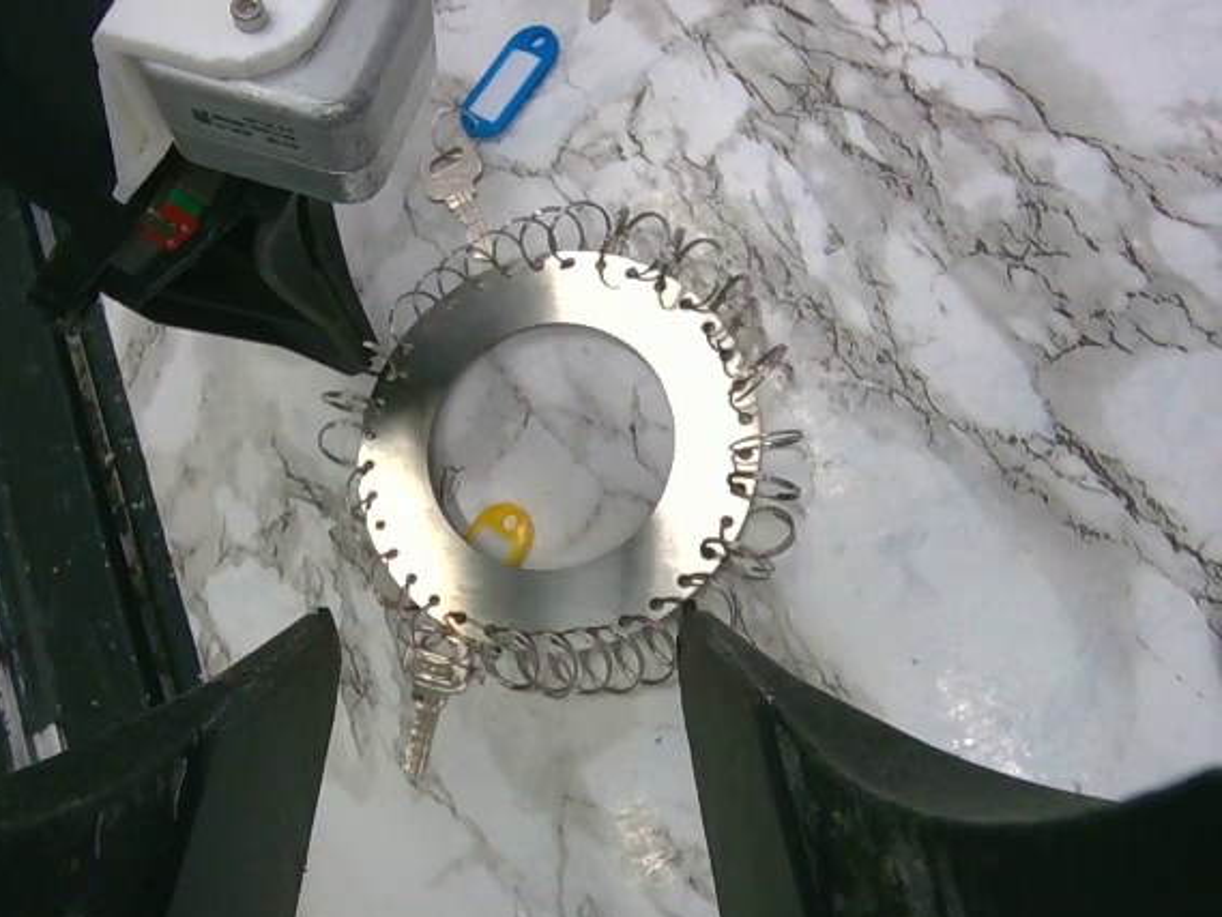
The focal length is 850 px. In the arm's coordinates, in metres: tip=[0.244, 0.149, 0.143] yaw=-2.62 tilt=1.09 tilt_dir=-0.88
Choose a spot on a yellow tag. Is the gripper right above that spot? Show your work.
Yellow tag: pixel (503, 520)
Where the gripper would land: (646, 653)
Error right in the image ≈ -0.048 m
Error up in the image ≈ 0.046 m
Image right, in the arm's axes = (cos(yaw), sin(yaw)) = (cos(-2.62), sin(-2.62)) = (-0.867, -0.498)
Image up, in the arm's axes = (-sin(yaw), cos(yaw)) = (0.498, -0.867)
Move = error right × image right + error up × image up = -0.048 × (-0.867, -0.498) + 0.046 × (0.498, -0.867) = (0.065, -0.016) m
Goal = tip + move = (0.244, 0.149) + (0.065, -0.016) = (0.309, 0.133) m
Length of the move = √(0.065² + (-0.016)²) = 0.067 m
Lined up (within 0.02 m)? 0.067 ≥ 0.02, so no
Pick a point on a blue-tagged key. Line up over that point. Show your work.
Blue-tagged key: pixel (527, 59)
Where the gripper would land: (646, 653)
Error right in the image ≈ -0.036 m
Error up in the image ≈ 0.222 m
Image right, in the arm's axes = (cos(yaw), sin(yaw)) = (cos(-2.62), sin(-2.62)) = (-0.867, -0.498)
Image up, in the arm's axes = (-sin(yaw), cos(yaw)) = (0.498, -0.867)
Move = error right × image right + error up × image up = -0.036 × (-0.867, -0.498) + 0.222 × (0.498, -0.867) = (0.142, -0.175) m
Goal = tip + move = (0.244, 0.149) + (0.142, -0.175) = (0.386, -0.026) m
Length of the move = √(0.142² + (-0.175)²) = 0.225 m
Already lined up (within 0.02 m)? 0.225 ≥ 0.02, so no
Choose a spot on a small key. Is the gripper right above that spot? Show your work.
Small key: pixel (456, 170)
Where the gripper would land: (646, 653)
Error right in the image ≈ -0.066 m
Error up in the image ≈ 0.183 m
Image right, in the arm's axes = (cos(yaw), sin(yaw)) = (cos(-2.62), sin(-2.62)) = (-0.867, -0.498)
Image up, in the arm's axes = (-sin(yaw), cos(yaw)) = (0.498, -0.867)
Move = error right × image right + error up × image up = -0.066 × (-0.867, -0.498) + 0.183 × (0.498, -0.867) = (0.148, -0.126) m
Goal = tip + move = (0.244, 0.149) + (0.148, -0.126) = (0.392, 0.023) m
Length of the move = √(0.148² + (-0.126)²) = 0.194 m
Lined up (within 0.02 m)? 0.194 ≥ 0.02, so no
